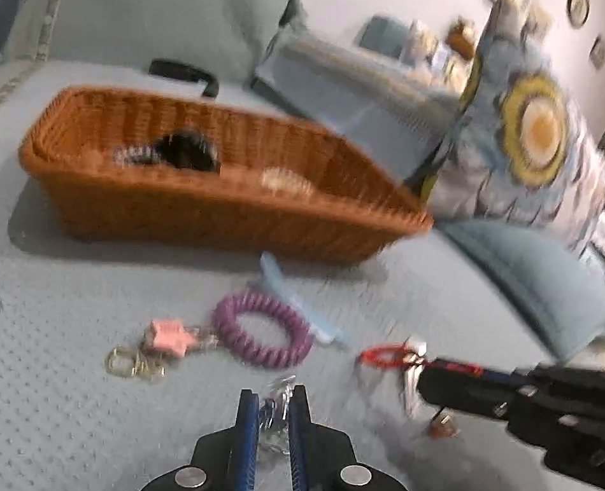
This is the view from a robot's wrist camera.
distance from camera to point (435, 77)?
Around 1284 mm.

What's the z-distance of point (81, 444) from the camera?
The depth is 118 mm.

how far away is point (26, 179) from the camera in this shot
Depth: 254 mm.

closest to cam between point (185, 166) and point (284, 51)?
Looks like point (185, 166).

distance camera point (528, 286)
The depth is 458 mm.

